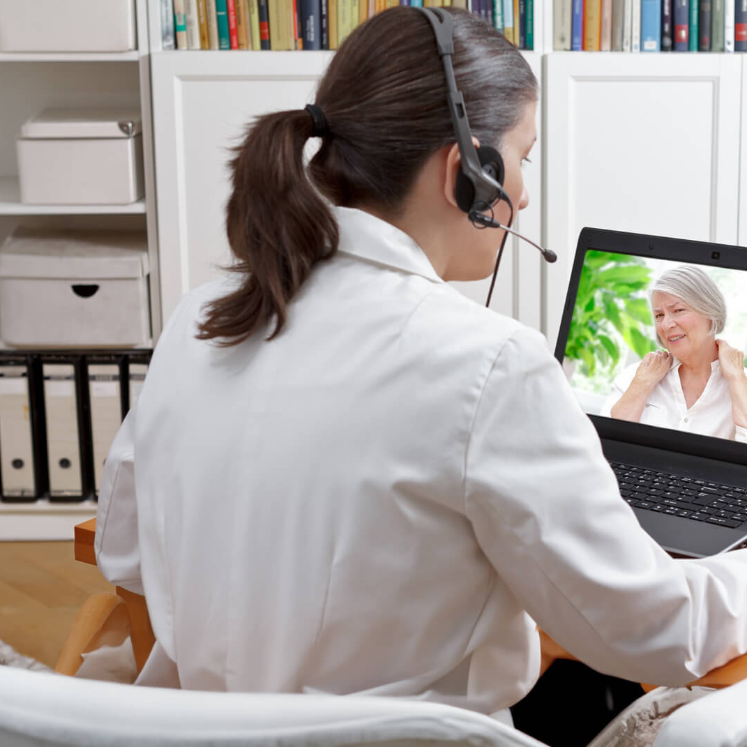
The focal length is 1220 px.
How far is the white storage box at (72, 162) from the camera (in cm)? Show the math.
Opposite edges: (17, 156), (140, 156)
True span: about 26.0 cm
Span in pixels = 140 - 17 = 123 px
Depth = focal length * true span / span in pixels = 1220 * 26.0 / 123 = 257.9 cm
